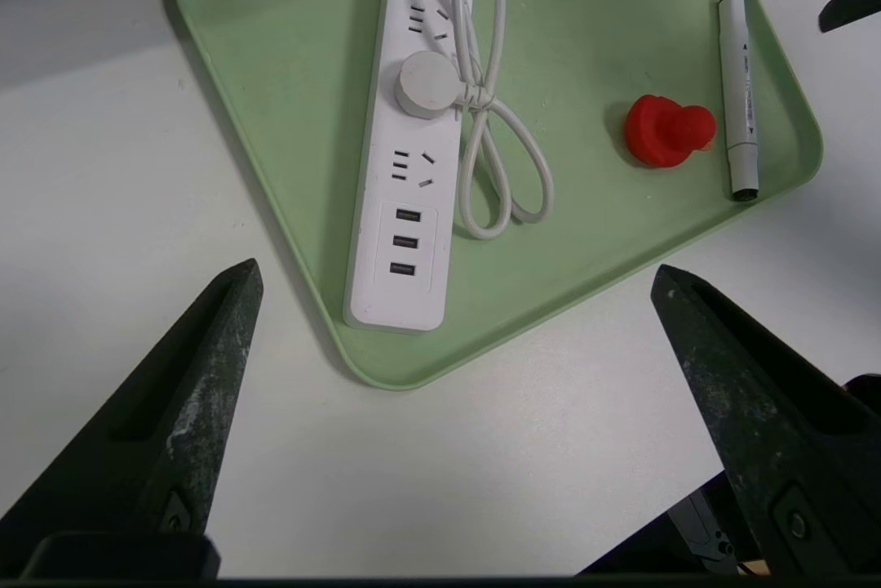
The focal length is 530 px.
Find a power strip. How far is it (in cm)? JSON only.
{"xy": [411, 152], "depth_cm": 27.2}
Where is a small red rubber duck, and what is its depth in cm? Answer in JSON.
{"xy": [668, 129], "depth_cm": 32.1}
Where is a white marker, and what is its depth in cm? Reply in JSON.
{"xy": [741, 127], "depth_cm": 35.4}
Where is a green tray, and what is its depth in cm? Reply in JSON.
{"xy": [596, 51], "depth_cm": 34.7}
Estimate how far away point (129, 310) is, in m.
0.26
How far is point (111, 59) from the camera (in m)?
0.27
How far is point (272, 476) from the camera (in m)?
0.27
